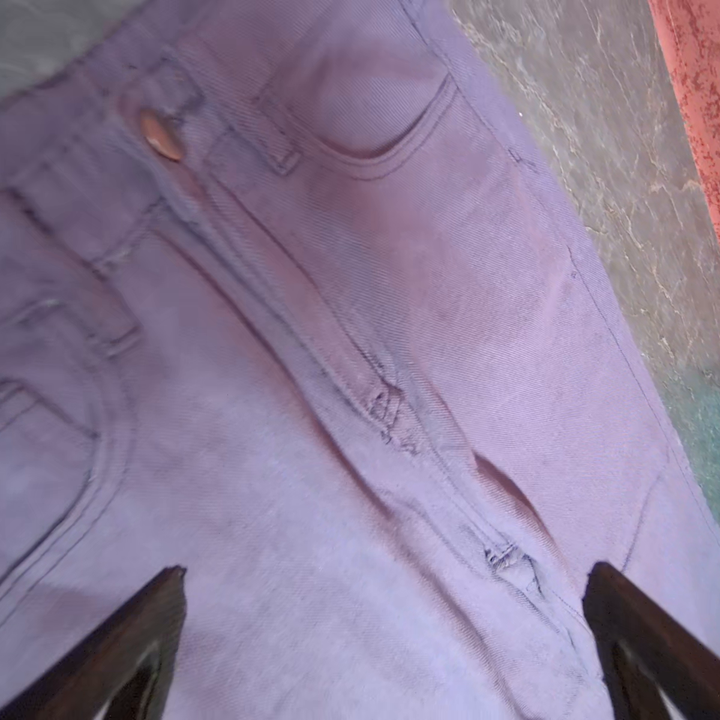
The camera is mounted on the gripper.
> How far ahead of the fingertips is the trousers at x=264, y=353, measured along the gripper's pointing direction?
Approx. 4.0 in.
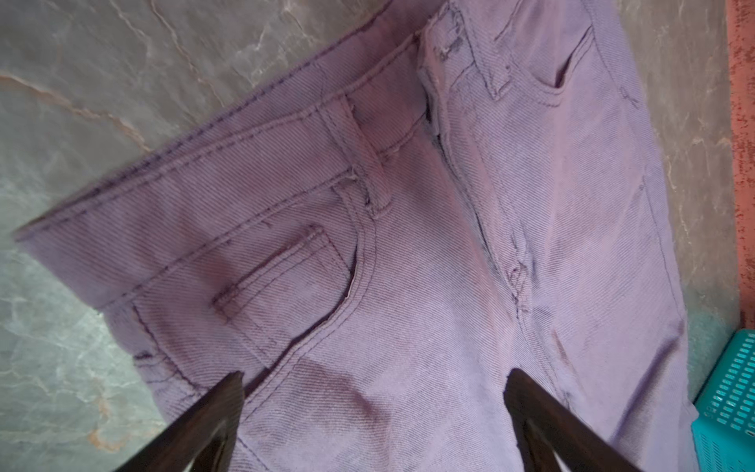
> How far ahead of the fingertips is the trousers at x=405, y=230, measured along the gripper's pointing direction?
Approx. 3.0 in.
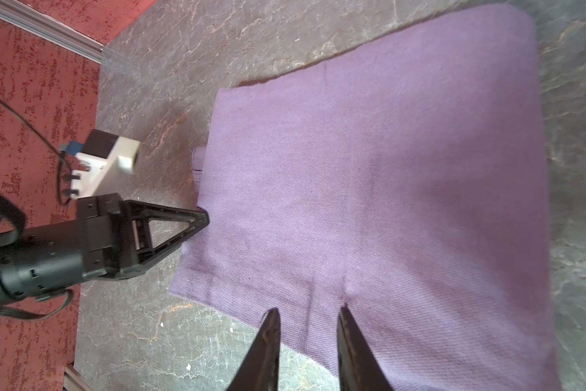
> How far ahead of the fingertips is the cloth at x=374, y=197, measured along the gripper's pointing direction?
Approx. 3.4 in.
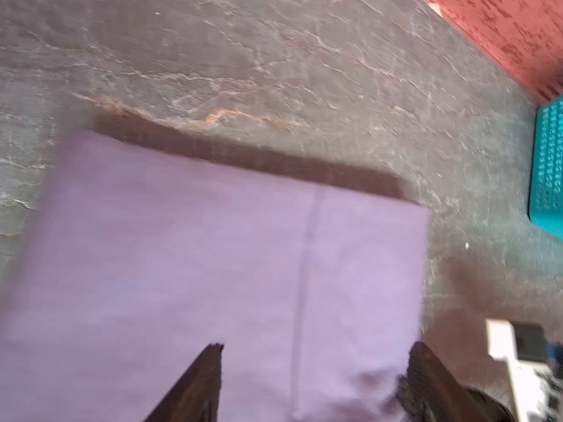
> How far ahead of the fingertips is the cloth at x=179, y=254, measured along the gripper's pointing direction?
Approx. 4.8 in.
